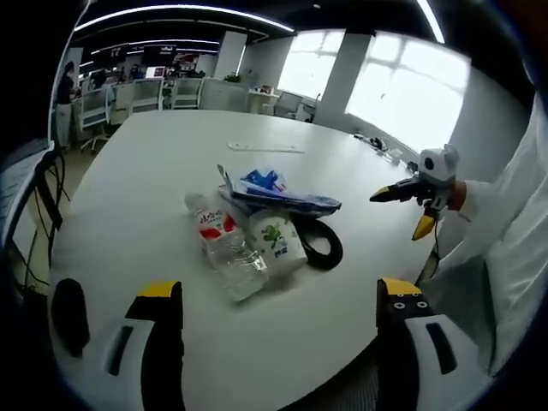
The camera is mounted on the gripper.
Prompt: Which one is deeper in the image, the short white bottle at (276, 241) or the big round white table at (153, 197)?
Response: the big round white table

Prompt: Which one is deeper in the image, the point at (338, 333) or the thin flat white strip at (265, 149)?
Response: the thin flat white strip at (265, 149)

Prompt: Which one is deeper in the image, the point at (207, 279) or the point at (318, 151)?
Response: the point at (318, 151)

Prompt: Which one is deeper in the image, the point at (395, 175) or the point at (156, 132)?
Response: the point at (395, 175)

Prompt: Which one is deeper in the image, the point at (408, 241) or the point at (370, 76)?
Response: the point at (370, 76)

